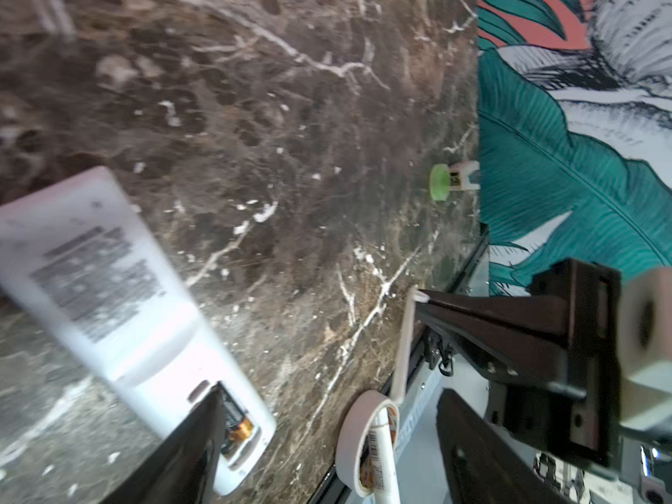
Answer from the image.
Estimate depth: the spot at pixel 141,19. Approx. 12.9 cm.
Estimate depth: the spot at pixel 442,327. Approx. 18.6 cm.
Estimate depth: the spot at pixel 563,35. Approx. 50.5 cm.
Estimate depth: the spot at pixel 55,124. Approx. 11.3 cm.
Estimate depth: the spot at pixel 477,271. Approx. 65.0 cm.
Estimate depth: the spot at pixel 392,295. Approx. 35.6 cm.
